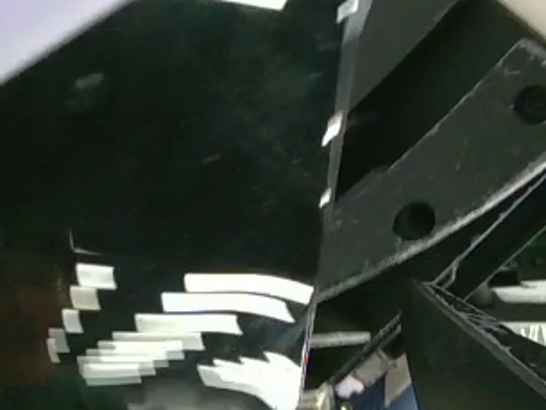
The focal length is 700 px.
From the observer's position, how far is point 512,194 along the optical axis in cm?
16.5

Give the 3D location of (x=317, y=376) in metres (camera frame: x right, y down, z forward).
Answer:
(0.011, 0.045, 0.183)

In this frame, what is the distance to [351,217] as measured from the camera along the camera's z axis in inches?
5.96

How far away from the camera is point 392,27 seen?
0.160 metres

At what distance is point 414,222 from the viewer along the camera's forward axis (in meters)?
0.153

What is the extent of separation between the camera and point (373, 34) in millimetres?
161

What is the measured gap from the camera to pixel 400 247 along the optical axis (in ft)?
0.493

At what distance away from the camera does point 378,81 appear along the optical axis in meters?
0.160

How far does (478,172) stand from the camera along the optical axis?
0.490 ft

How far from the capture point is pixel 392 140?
16.3 centimetres
